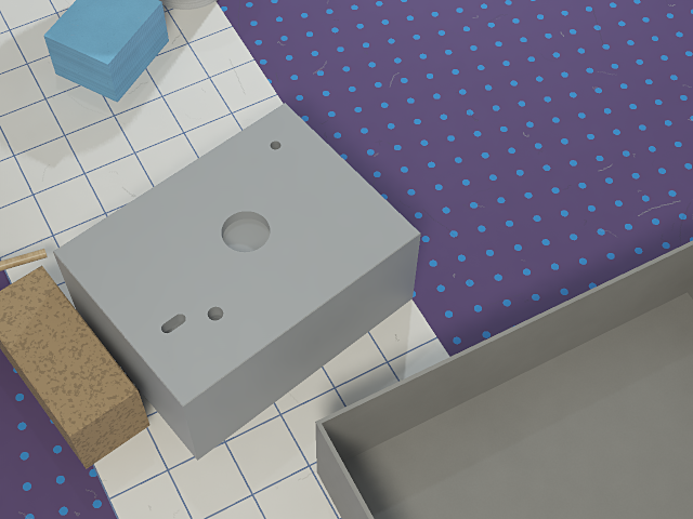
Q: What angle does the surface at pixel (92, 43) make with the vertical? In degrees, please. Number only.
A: 90
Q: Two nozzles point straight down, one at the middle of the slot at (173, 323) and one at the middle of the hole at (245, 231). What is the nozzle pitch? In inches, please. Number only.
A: 3
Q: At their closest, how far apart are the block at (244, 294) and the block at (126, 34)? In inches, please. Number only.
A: 5
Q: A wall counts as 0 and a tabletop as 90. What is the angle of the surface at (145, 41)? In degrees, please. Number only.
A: 0
